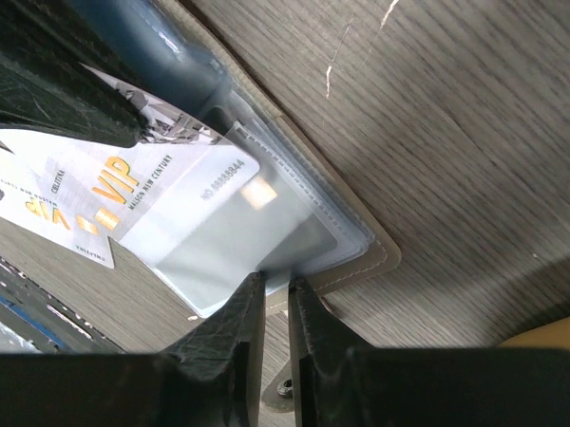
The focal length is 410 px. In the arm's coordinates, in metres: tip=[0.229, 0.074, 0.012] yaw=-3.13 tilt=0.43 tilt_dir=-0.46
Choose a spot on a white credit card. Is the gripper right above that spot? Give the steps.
White credit card: at (18, 201)
Where the gripper would land: (278, 278)
Offset right in the picture ≈ -0.145 m
Offset up in the picture ≈ -0.009 m, after correcting for the viewing angle (in raw pixels, the point is above the landing spot)
Picture right, in the arm's axes = (cos(yaw), sin(yaw)) = (cos(-3.13), sin(-3.13)) = (-1.000, -0.012)
Picture up, in the arm's axes = (-sin(yaw), cos(yaw)) = (0.012, -1.000)
Move = offset right × picture right + offset up × picture up = -0.145 × (-1.000, -0.012) + (-0.009) × (0.012, -1.000) = (0.145, 0.011) m
Goal = tip + move = (0.229, 0.074) + (0.145, 0.011) = (0.374, 0.085) m
Distance to move = √(0.145² + 0.011²) = 0.145 m
Lined up (within 0.02 m)? 0.145 ≥ 0.02, so no
